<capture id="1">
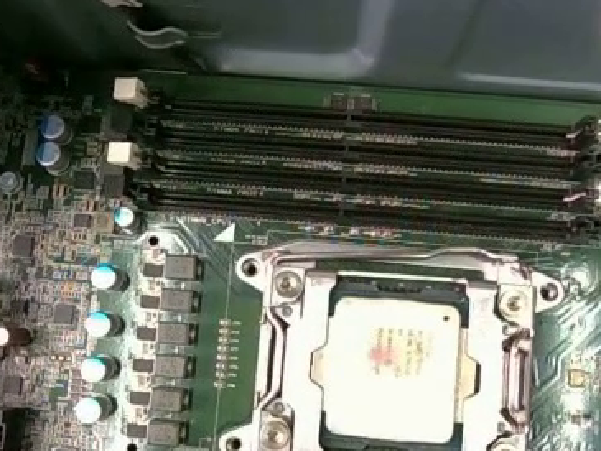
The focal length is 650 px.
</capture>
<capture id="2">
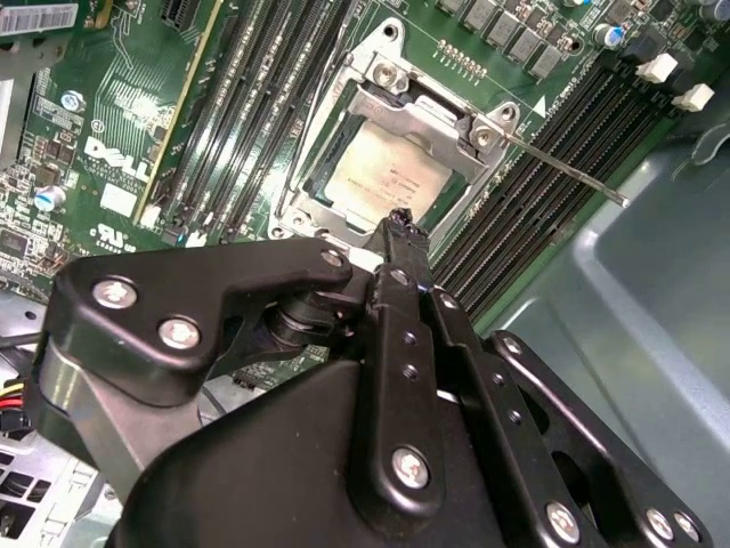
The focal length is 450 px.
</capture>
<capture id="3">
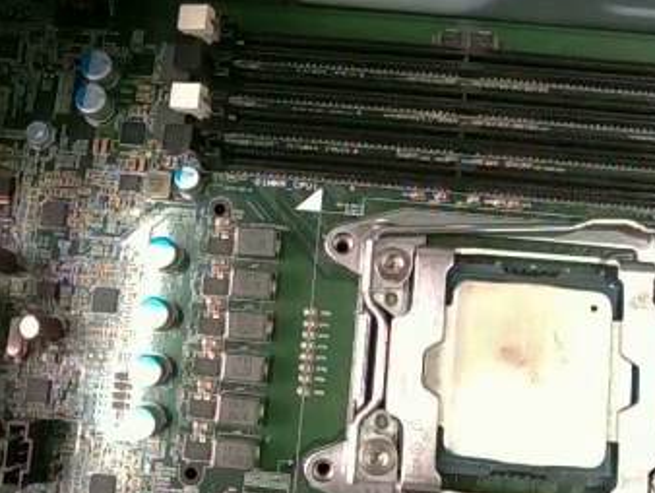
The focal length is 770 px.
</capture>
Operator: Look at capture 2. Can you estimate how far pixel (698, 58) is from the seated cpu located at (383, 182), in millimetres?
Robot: 129
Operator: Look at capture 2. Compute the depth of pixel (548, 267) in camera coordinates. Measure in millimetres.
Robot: 216
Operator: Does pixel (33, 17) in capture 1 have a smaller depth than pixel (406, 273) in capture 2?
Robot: no
